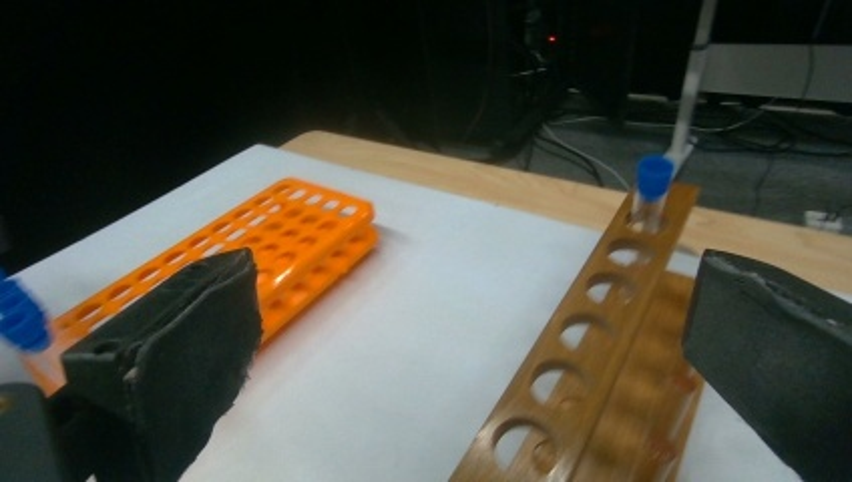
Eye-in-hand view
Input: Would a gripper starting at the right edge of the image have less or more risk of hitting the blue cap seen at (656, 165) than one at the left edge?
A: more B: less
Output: A
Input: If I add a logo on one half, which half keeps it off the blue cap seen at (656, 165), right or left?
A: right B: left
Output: B
